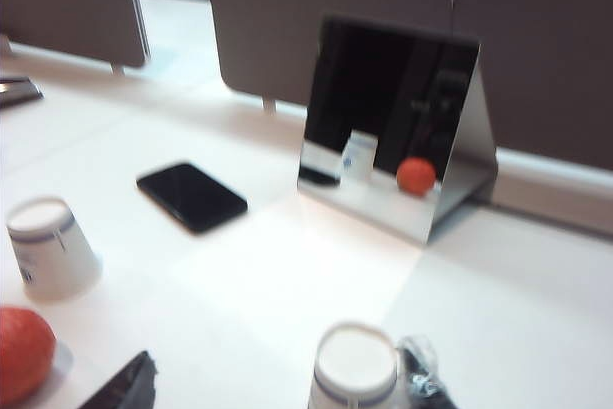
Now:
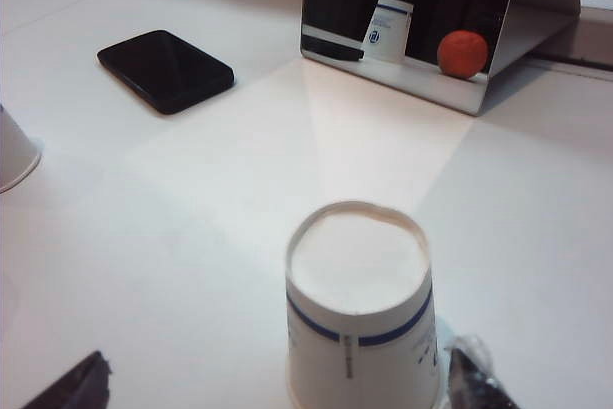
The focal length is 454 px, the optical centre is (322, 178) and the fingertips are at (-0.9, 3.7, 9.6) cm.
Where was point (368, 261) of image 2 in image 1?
[362, 359]
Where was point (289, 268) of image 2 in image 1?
[318, 361]
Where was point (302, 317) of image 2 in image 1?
[324, 390]
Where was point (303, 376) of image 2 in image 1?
out of view
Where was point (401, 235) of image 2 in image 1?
[380, 345]
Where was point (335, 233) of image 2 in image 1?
[344, 342]
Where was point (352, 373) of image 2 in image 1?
out of view
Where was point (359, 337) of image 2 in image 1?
[358, 401]
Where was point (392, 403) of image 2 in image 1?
out of view
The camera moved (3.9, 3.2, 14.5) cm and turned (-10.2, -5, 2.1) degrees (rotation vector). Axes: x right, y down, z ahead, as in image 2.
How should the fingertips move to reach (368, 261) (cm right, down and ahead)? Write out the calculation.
In image 1: (362, 359)
Lens distortion: small
With the camera's turn undone = (362, 359) rotated by (10.2, 5, -2.1) degrees = (404, 270)
Shift in x = 404 − 368 = 36 px
Pixels from centre = 404 − 322 = 82 px
Depth = (focal length × move right − pixels from centre × move ahead) / shift = (454 × 3.9 − 82 × 14.5) / 36 = (1770.6 − 1189) / 36 = 581.6 / 36 = 16.2 cm
Right of the camera = (x − centre x) × depth / focal length = (368 − 322) × 16.2 / 454 = 1.6 cm
Down from the camera = (y − centre y) × depth / focal length = (261 − 178) × 16.2 / 454 = 3.0 cm
From the fingertips = (right, down, depth) − fingertips = (1.6, 3.0, 16.2) − (-0.9, 3.7, 9.6) = (2.5, -0.7, 6.6) cm
Between the fingers? no
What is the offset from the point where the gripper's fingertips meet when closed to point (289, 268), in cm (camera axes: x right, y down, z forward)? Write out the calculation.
In image 1: (318, 361)
Lens distortion: small
With the camera's turn undone = (318, 361) rotated by (10.2, 5, -2.1) degrees = (362, 272)
Shift in x = 362 − 289 = 73 px
Pixels from centre = 362 − 322 = 40 px
Depth = (focal length × move right − pixels from centre × move ahead) / shift = (454 × 3.9 − 40 × 14.5) / 73 = (1770.6 − 580) / 73 = 1190.6 / 73 = 16.3 cm
Right of the camera = (x − centre x) × depth / focal length = (289 − 322) × 16.3 / 454 = -1.2 cm
Down from the camera = (y − centre y) × depth / focal length = (268 − 178) × 16.3 / 454 = 3.2 cm
From the fingertips = (right, down, depth) − fingertips = (-1.2, 3.2, 16.3) − (-0.9, 3.7, 9.6) = (-0.3, -0.5, 6.7) cm
Between the fingers? no
